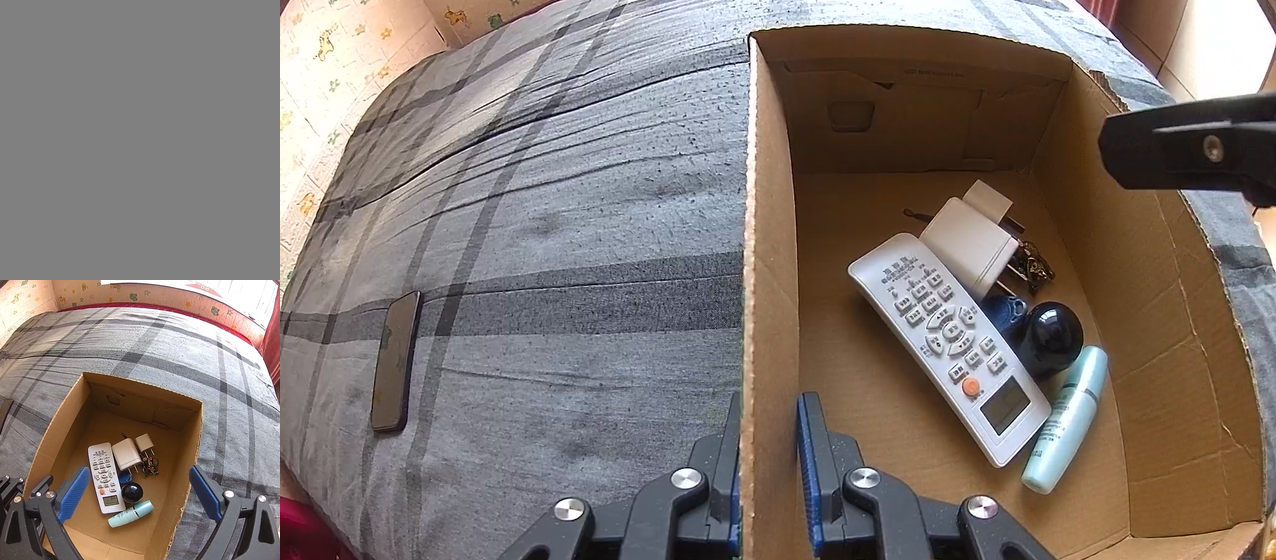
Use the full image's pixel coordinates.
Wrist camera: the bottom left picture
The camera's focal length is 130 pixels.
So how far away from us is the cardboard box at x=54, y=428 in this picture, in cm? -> 17.3 centimeters
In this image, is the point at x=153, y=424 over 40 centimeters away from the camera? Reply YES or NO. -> NO
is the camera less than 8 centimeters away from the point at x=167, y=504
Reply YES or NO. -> NO
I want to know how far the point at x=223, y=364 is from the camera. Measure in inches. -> 16.1 inches
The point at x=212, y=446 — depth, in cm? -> 27.0 centimeters
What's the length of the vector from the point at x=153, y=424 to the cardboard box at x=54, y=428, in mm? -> 197 millimeters
